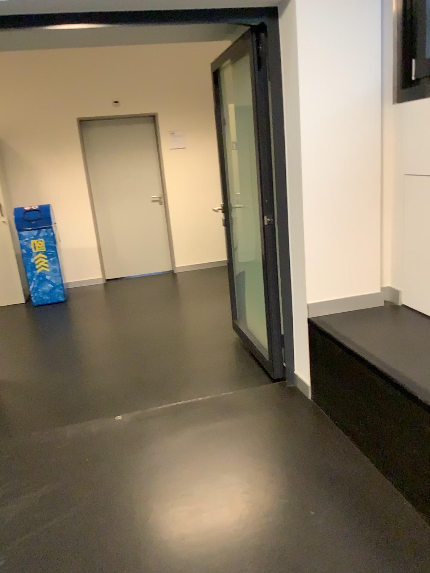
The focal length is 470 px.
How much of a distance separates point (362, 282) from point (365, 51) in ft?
3.84

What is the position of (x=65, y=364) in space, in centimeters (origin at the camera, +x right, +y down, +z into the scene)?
(-112, 64, 358)

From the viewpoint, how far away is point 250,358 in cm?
337

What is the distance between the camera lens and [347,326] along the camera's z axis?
238 cm

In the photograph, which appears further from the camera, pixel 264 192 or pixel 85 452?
pixel 264 192

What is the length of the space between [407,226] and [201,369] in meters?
1.62

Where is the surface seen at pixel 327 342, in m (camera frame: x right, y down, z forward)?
(0.57, 0.31, 2.38)

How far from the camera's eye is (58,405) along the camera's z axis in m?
2.93

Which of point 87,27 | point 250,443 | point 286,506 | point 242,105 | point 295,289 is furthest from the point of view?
point 242,105

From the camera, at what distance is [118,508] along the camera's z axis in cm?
196

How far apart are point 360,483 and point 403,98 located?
1.87 meters

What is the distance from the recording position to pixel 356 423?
85.7 inches

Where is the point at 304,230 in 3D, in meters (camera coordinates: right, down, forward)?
(0.47, -0.26, 2.44)

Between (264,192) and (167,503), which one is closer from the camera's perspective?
(167,503)

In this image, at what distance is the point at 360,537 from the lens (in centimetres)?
171

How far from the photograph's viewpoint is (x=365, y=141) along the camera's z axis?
241 centimetres

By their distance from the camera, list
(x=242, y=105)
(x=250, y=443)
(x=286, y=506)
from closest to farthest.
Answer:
(x=286, y=506), (x=250, y=443), (x=242, y=105)

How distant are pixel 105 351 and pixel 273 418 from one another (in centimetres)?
174

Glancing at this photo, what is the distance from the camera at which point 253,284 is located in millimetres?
3436

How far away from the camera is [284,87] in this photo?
2348mm

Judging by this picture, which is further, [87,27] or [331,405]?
[331,405]

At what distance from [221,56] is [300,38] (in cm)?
112

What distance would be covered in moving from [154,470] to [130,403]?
0.74 metres
